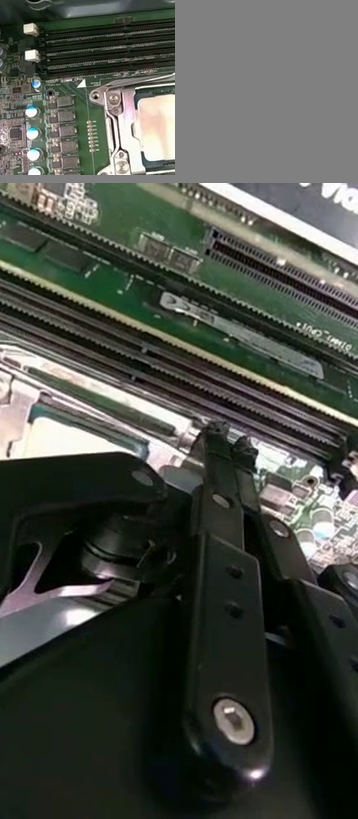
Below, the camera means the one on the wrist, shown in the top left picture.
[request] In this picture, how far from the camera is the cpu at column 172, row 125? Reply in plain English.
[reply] Approximately 185 millimeters.
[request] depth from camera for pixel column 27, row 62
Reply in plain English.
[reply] It's roughly 197 millimeters from the lens.
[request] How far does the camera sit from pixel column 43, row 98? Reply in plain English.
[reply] Around 204 millimeters.
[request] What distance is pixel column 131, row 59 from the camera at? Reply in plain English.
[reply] Maybe 206 millimeters.
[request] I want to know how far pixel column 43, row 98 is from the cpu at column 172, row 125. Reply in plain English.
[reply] Roughly 92 millimeters.
